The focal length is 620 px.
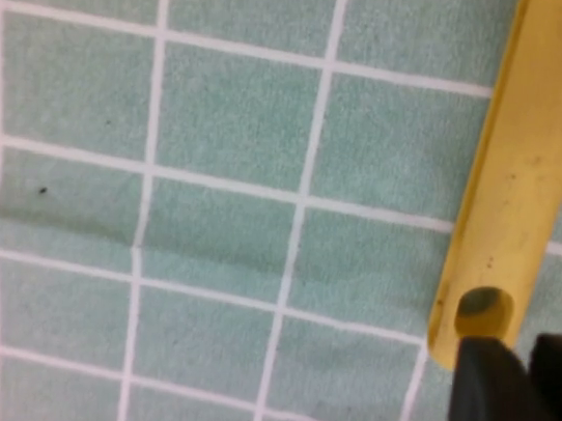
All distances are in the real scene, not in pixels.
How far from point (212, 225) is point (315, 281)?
37 millimetres

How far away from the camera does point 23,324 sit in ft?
0.694

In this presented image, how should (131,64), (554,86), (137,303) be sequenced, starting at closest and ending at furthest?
(554,86), (131,64), (137,303)

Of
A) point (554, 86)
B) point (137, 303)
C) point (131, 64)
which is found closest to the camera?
point (554, 86)

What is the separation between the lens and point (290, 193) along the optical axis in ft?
0.611

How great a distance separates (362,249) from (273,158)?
0.039 metres

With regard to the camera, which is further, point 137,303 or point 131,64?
point 137,303

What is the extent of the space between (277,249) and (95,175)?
0.060 m

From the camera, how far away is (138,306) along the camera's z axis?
205mm

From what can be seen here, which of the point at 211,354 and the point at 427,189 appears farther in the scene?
the point at 211,354

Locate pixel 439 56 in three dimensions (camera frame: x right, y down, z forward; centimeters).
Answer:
(4.2, -4.1, 16.9)

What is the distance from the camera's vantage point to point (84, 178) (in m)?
0.191

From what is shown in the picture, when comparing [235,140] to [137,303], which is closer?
[235,140]

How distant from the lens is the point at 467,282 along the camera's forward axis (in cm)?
17.2

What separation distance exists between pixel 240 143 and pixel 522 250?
8.2cm

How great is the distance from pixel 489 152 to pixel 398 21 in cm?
4.2

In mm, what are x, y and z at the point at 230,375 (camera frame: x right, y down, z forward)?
(-17, 56, 211)

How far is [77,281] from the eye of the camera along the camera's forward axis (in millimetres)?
203

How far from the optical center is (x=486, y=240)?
166mm

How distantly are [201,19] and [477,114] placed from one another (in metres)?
0.080

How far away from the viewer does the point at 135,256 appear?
19.8cm

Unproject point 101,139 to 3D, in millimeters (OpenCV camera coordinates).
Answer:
(-54, -21, 186)

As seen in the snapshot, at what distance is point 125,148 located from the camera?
186 millimetres
